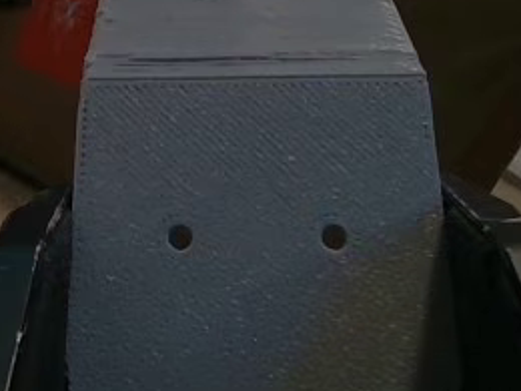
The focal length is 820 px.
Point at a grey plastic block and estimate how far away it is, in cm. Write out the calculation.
Pixel: (261, 287)
Endpoints: (75, 197), (439, 197)
Size in pixels = 439 − 75 = 364 px
True size ≈ 4.2 cm
Distance from the camera = focal length × true size ÷ size in pixels = 820 × 4.2 ÷ 364 = 9.5 cm
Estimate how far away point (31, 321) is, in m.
0.078
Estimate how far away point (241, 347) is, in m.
0.093
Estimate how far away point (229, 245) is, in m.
0.094
